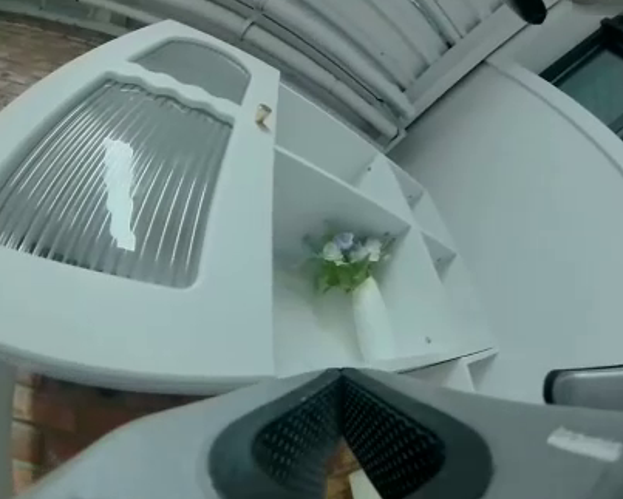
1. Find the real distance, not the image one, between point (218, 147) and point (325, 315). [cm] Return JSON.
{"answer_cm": 42.6}
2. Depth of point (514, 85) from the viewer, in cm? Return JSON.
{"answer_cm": 86.4}
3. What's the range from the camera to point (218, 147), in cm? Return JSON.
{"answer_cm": 25.2}
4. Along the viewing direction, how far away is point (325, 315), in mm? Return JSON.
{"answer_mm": 543}
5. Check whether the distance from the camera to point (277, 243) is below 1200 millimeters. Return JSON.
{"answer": true}
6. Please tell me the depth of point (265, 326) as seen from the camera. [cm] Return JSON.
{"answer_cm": 16.7}
